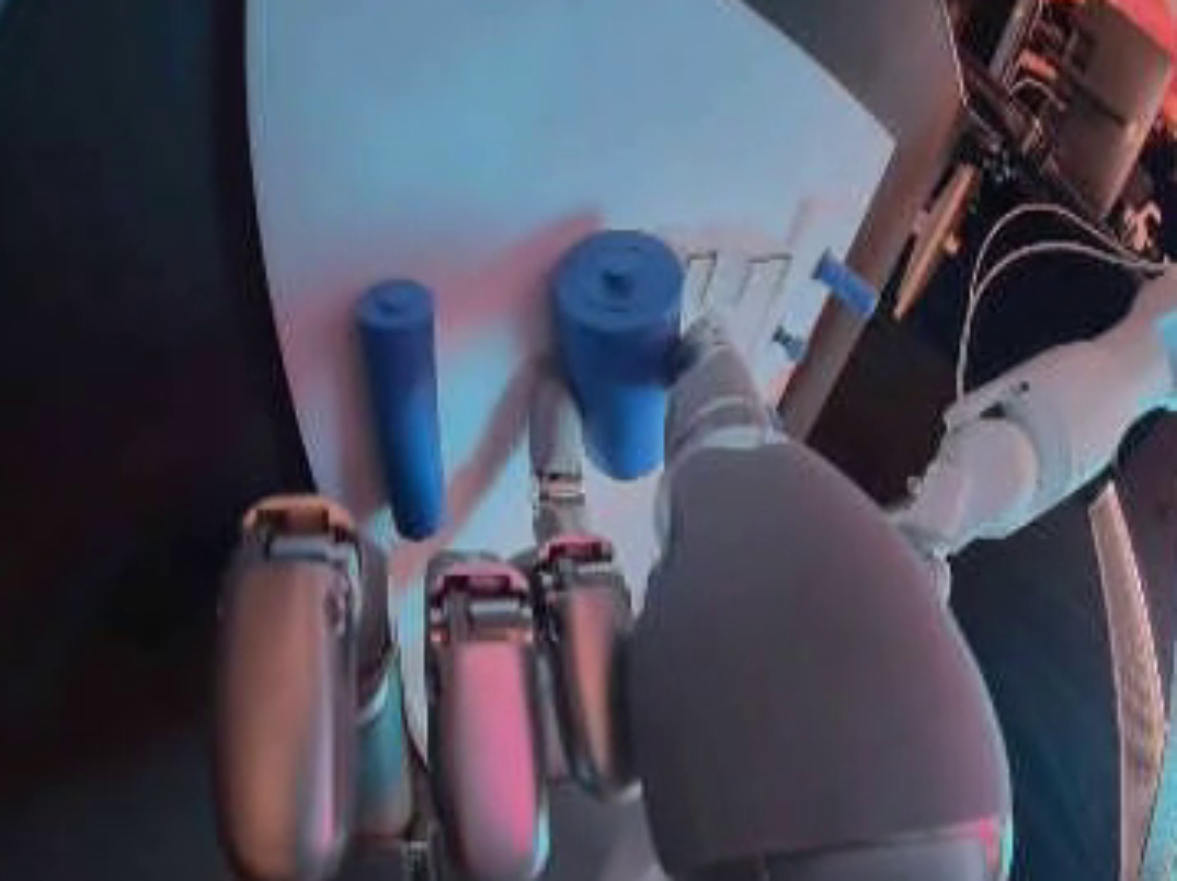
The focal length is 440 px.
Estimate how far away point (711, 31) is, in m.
0.100
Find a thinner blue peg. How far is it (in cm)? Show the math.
Location: (399, 396)
Endpoints: (390, 280), (407, 536)
Size in pixels = sqrt((407 - 390)**2 + (536 - 280)**2) = 257 px
Real size ~ 4.8 cm
Distance from the camera = focal length * real size / size in pixels = 440 * 4.8 / 257 = 8.2 cm
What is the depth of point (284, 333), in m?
0.064
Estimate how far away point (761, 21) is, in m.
0.110
